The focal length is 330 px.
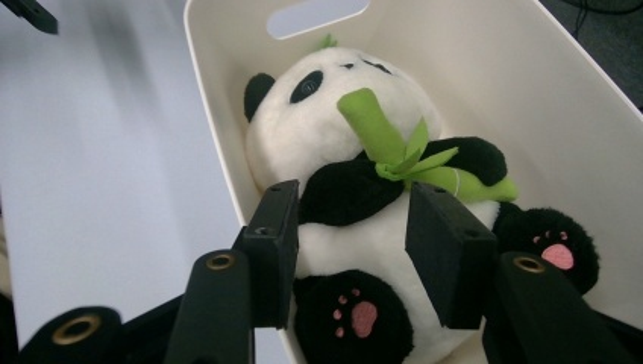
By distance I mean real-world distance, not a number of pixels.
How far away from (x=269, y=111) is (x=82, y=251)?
0.220 meters

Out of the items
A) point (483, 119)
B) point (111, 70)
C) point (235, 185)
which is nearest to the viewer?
point (235, 185)

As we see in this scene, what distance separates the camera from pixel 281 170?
7.73 inches

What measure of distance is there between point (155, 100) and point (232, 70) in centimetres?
15.0

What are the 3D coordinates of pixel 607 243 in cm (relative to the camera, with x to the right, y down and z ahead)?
(15.9, 3.4, 18.2)

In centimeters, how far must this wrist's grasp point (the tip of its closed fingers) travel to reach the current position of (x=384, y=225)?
5.9

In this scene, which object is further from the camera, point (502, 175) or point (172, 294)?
point (172, 294)

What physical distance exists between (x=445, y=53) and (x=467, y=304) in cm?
23.4

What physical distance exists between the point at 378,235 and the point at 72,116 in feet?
1.156

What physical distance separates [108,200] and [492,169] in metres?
0.317

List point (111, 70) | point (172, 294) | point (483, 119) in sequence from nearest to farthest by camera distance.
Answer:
point (483, 119) < point (172, 294) < point (111, 70)

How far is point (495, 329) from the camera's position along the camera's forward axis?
68 mm

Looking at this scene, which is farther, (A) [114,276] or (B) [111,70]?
(B) [111,70]

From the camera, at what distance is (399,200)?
0.168 meters

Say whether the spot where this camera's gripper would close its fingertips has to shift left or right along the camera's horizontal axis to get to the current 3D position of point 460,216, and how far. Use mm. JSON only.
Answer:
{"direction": "right", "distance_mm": 25}

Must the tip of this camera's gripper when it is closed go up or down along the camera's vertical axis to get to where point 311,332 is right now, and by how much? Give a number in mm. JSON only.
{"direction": "down", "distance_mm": 56}

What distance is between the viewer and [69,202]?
0.305m

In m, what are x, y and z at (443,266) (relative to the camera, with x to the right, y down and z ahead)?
(0.029, 0.020, 0.079)

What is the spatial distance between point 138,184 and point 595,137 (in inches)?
13.58

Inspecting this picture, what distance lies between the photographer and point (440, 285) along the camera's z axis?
81mm

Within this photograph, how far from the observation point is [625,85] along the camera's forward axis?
109.7 centimetres

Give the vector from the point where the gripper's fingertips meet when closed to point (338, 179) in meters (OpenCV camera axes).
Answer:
(0.000, -0.008, 0.053)

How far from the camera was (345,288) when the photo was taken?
0.144 m

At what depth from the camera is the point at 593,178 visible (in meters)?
0.178

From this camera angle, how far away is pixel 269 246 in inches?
2.89

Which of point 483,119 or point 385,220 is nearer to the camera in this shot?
point 385,220

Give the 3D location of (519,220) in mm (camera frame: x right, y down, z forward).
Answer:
(96, 19, 159)
